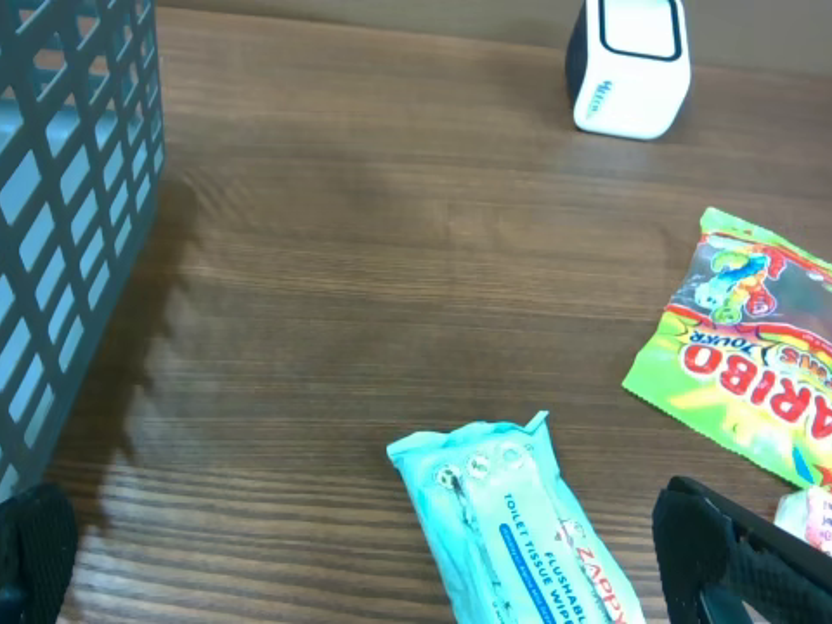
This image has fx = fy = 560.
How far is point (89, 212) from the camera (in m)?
0.24
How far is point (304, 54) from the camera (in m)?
0.54
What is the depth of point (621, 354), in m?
0.35
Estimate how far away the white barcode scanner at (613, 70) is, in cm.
46.6
